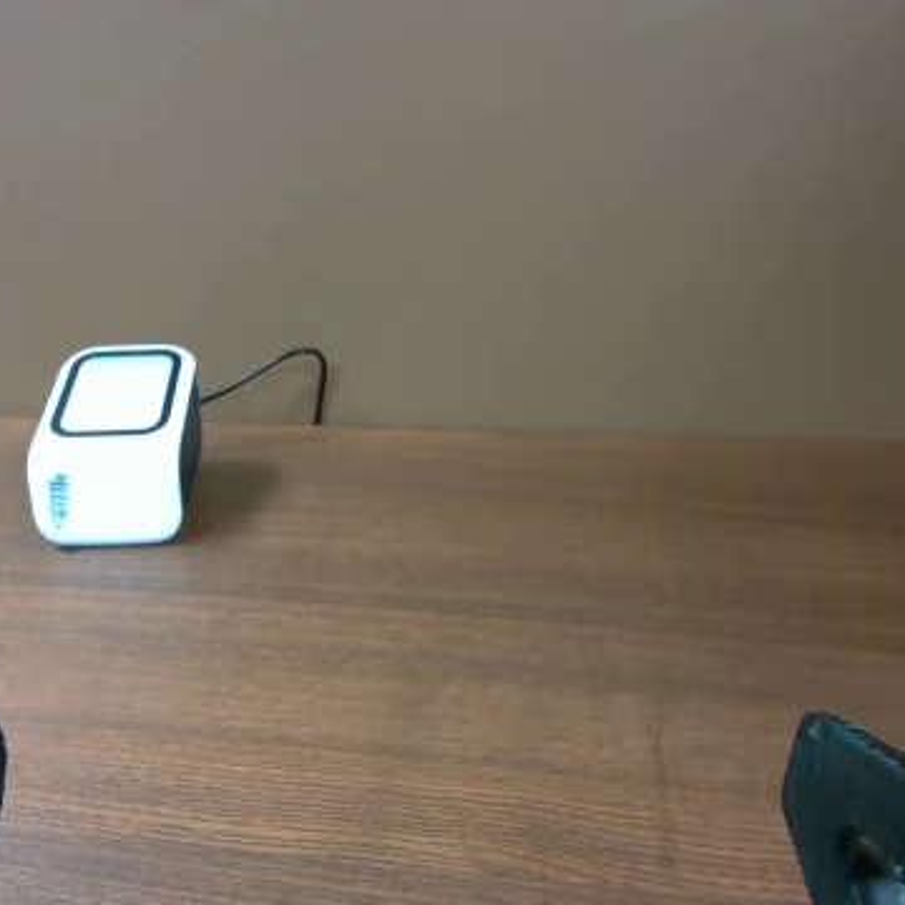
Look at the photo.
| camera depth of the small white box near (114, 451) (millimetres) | 472 |
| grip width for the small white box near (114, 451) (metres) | 0.10 |
